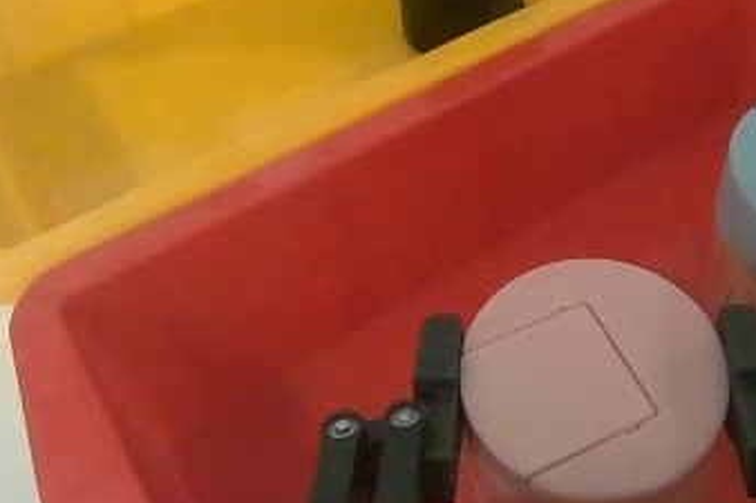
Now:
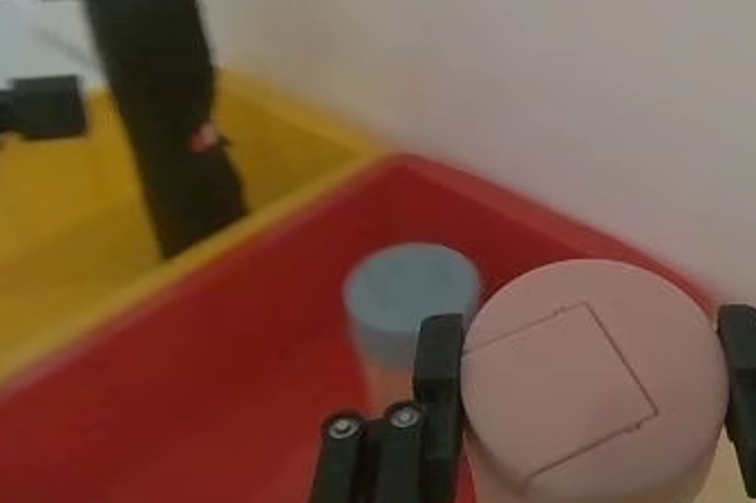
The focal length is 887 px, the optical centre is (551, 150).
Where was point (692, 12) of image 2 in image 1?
out of view
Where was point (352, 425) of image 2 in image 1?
on the gripper
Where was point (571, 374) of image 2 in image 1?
moved
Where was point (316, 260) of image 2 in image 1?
[635, 72]
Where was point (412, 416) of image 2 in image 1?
on the gripper
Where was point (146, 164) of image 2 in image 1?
out of view
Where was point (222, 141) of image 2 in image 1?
out of view
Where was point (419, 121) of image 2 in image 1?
out of view
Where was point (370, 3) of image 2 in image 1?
out of view
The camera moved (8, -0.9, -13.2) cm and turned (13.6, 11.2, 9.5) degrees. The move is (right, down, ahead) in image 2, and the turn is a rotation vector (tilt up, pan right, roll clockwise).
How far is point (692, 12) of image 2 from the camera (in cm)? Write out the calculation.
Same point in image 1: out of view, so can't triangulate
Depth ≈ 31.9 cm
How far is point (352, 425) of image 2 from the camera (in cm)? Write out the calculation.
Same point in image 1: it moves with the camera, so can't triangulate
Depth ≈ 14.7 cm
